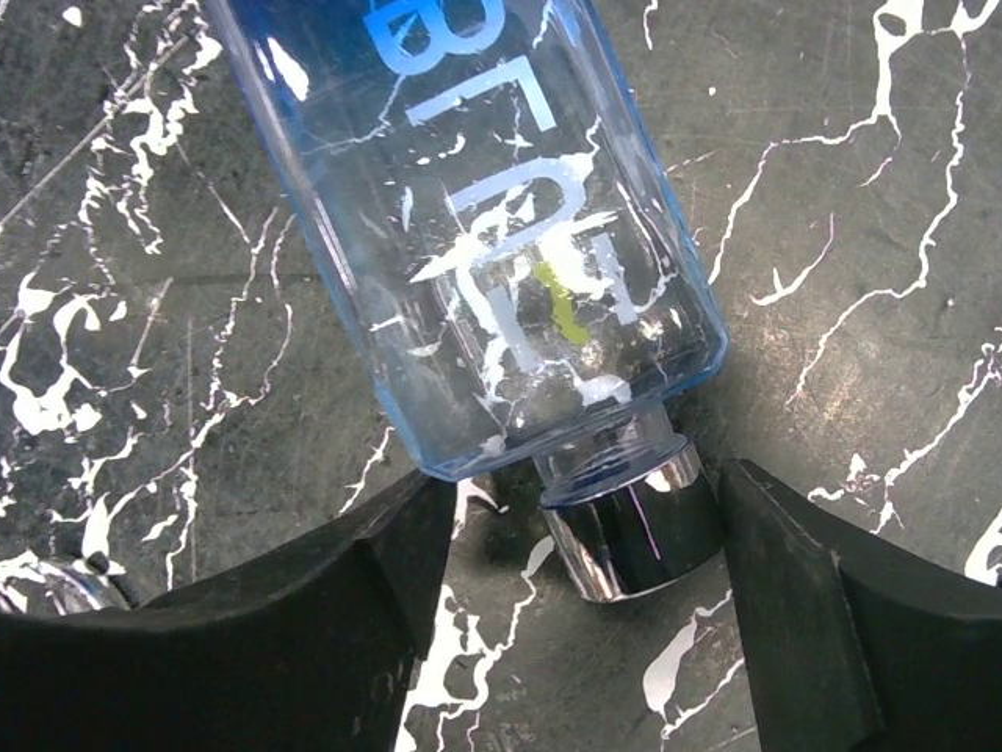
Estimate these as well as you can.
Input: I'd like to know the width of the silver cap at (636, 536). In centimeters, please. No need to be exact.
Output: 2
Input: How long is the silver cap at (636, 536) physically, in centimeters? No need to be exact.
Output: 3
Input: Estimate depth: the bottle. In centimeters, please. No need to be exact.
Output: 13
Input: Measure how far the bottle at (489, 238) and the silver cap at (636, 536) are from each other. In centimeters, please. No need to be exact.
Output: 6
